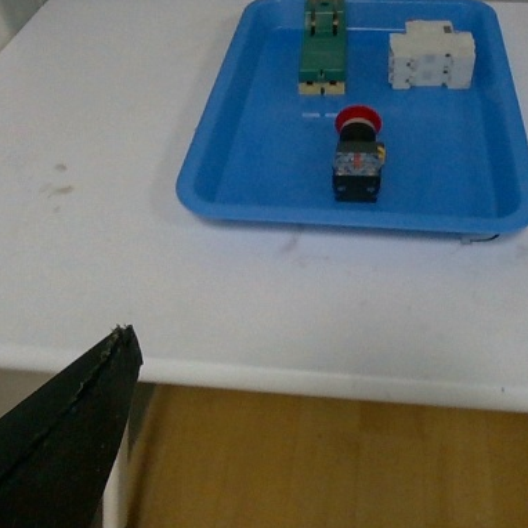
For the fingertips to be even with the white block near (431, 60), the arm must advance 43 centimeters.
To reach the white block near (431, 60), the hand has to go right.
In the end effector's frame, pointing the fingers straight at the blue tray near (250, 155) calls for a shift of 5 centimeters left and 12 centimeters down.
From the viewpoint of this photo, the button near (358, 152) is 42 centimeters away.
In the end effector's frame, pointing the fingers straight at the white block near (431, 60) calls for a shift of 11 centimeters right and 6 centimeters down.
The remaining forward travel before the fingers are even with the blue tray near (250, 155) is 36 centimeters.
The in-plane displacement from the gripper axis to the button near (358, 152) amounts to 3 centimeters right and 10 centimeters down.
